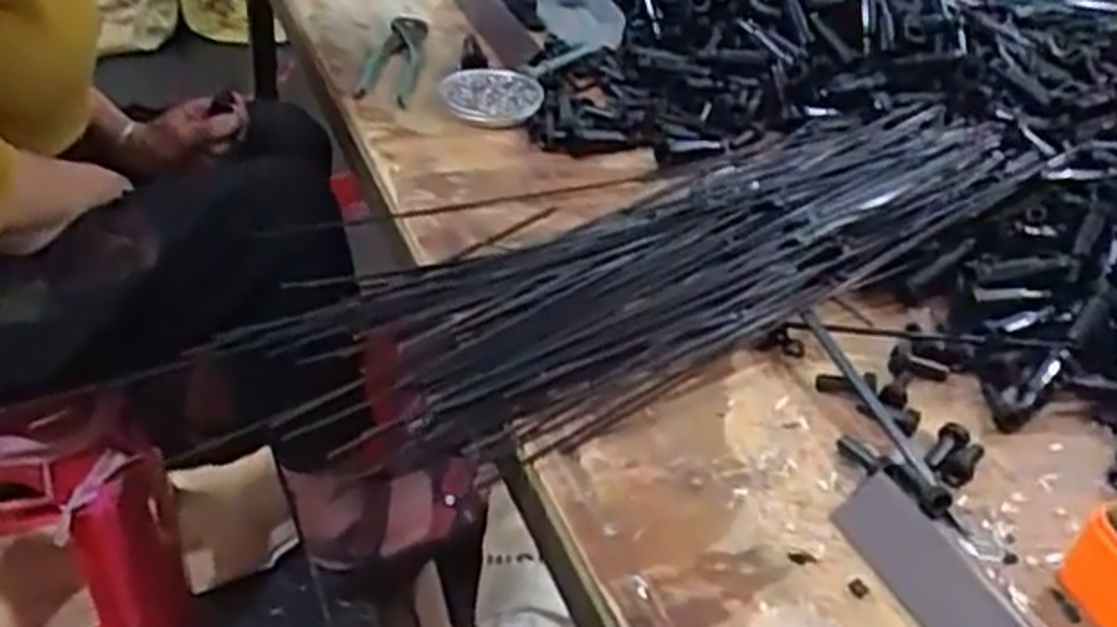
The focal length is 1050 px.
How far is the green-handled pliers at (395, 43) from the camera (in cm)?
95.6
